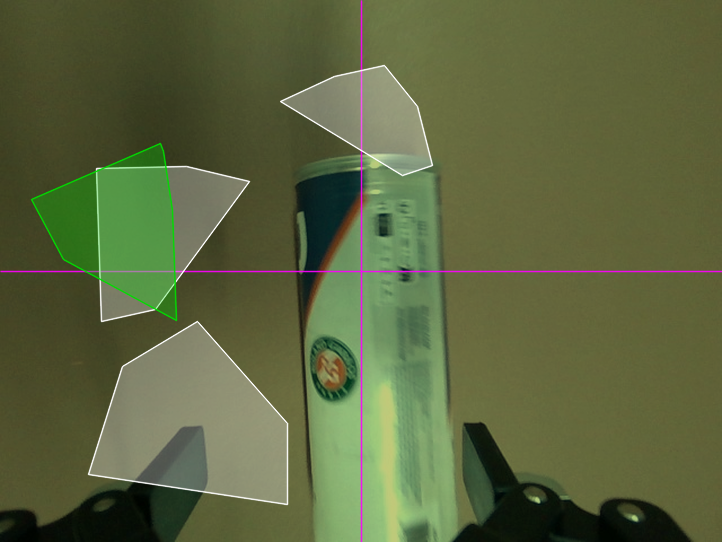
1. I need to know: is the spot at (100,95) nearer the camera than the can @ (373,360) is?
no
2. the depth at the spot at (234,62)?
259 mm
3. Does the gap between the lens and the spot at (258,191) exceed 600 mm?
no
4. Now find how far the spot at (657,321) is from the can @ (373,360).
213 mm
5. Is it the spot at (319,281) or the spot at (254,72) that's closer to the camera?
the spot at (319,281)
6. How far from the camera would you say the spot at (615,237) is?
278 mm
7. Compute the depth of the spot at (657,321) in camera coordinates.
281 mm
